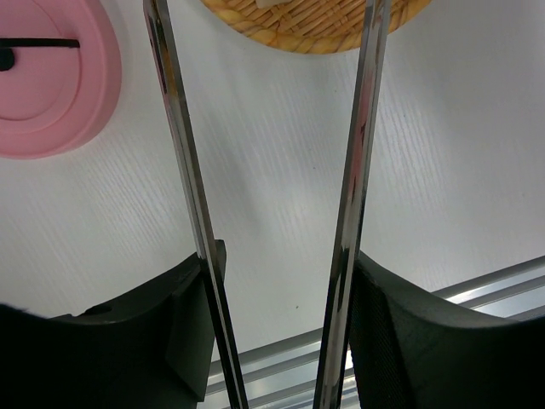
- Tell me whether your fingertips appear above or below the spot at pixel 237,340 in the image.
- Above.
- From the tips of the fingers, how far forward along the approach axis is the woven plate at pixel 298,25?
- 120mm.
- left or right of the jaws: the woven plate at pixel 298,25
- Right.
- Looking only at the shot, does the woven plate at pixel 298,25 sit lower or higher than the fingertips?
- Higher.
